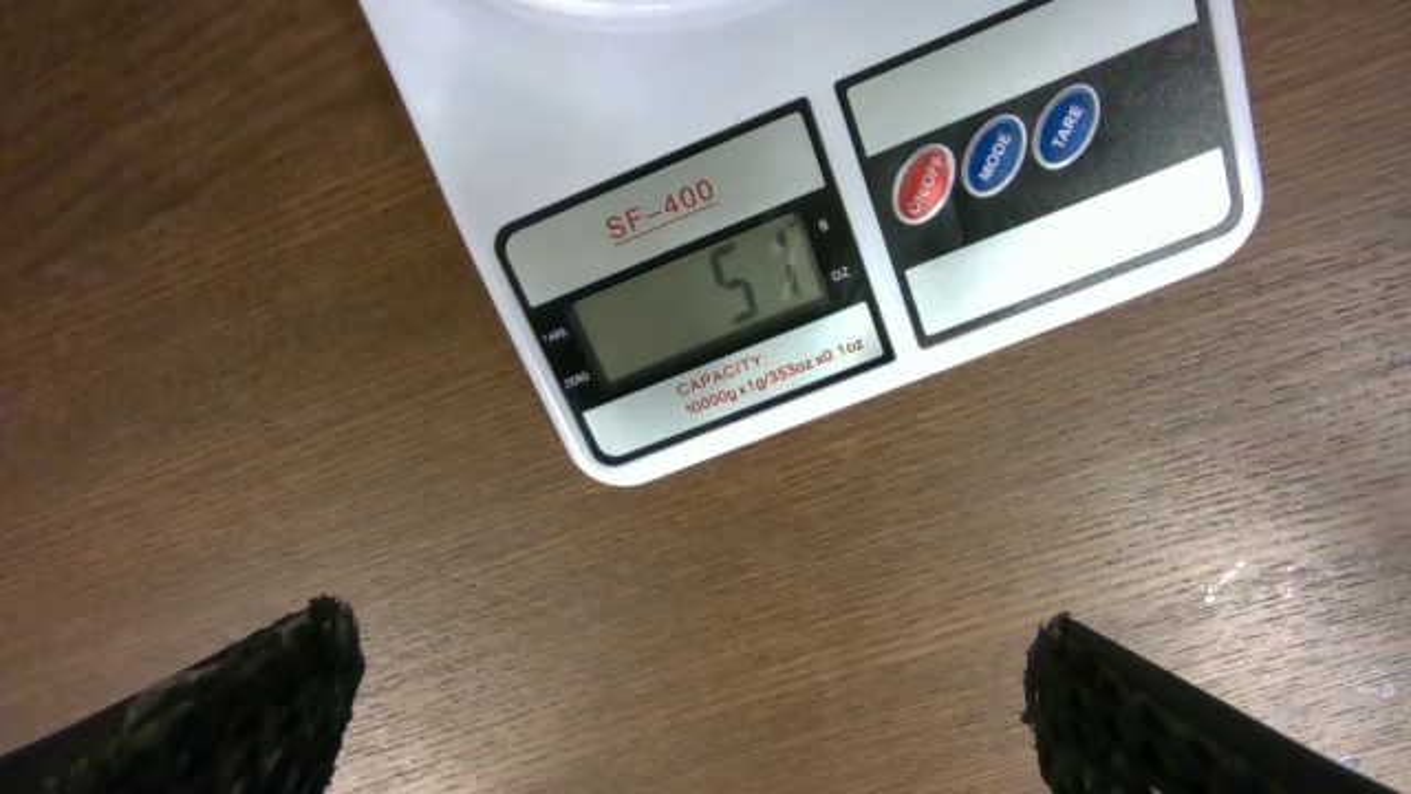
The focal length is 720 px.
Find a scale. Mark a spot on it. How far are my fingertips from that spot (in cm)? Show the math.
Where the fingertips would meet: at (699, 652), depth: about 9.5 cm
Scale: at (796, 197), depth: about 14.3 cm
Forward = object depth - fingertip depth = 14.3 - 9.5 = 4.8 cm
Right of the fingertips: about 1.9 cm
Down from the fingertips: about -7.4 cm
Straight-line distance = sqrt(forward^2 + right^2 + down^2) = sqrt(4.8^2 + 1.9^2 + (-7.4)^2) = 9.0 cm
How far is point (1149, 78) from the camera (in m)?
0.14
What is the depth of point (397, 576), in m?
0.18
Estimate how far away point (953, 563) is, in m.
0.18
